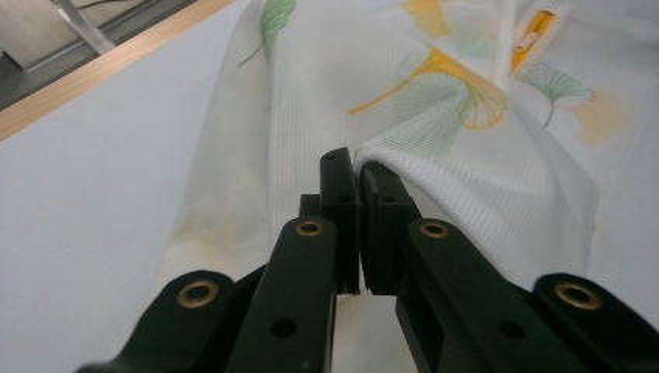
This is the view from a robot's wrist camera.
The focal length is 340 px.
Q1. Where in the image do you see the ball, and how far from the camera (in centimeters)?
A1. not found

